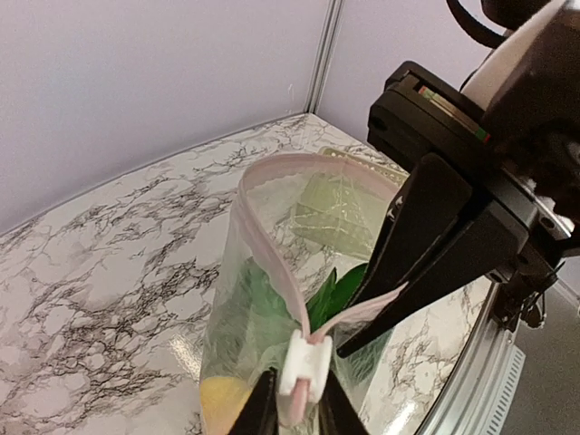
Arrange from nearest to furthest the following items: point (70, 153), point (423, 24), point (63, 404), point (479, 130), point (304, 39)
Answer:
1. point (479, 130)
2. point (63, 404)
3. point (70, 153)
4. point (423, 24)
5. point (304, 39)

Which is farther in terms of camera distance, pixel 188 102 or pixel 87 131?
pixel 188 102

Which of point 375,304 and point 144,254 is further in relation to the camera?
point 144,254

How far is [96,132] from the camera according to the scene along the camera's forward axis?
1.635 feet

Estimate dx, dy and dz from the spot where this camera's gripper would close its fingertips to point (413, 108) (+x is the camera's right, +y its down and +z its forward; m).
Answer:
(0.040, -0.093, 0.004)

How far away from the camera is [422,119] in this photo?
95 mm

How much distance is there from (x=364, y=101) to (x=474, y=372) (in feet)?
2.451

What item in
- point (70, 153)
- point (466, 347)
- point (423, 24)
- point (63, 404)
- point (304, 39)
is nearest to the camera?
point (63, 404)

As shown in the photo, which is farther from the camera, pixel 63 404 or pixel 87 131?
pixel 87 131

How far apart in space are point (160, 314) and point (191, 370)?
0.313 feet

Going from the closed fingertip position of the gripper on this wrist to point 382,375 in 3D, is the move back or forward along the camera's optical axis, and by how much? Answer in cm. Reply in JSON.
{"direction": "forward", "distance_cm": 30.0}

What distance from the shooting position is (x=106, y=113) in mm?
493

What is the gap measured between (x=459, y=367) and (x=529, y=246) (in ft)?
1.384

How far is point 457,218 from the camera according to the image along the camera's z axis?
9.7cm

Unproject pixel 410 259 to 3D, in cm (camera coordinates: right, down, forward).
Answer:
(3.9, 1.2, 9.9)

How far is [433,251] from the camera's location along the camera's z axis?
9.8 centimetres

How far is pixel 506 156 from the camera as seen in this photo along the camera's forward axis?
88 millimetres

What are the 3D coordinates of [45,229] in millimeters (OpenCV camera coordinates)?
(-469, 11, 443)

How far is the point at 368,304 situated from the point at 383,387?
0.357 meters

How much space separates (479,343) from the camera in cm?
45.2

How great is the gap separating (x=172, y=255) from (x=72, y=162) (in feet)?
0.975

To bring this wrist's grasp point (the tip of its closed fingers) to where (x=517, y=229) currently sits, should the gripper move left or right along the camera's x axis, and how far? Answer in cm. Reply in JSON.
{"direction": "right", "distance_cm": 7.3}

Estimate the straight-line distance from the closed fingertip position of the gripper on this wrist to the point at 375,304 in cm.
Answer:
3.8

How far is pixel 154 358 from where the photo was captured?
351 millimetres

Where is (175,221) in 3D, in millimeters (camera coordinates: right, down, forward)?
(-217, -4, 522)

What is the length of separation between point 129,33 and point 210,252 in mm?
430

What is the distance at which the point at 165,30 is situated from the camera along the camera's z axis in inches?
18.74
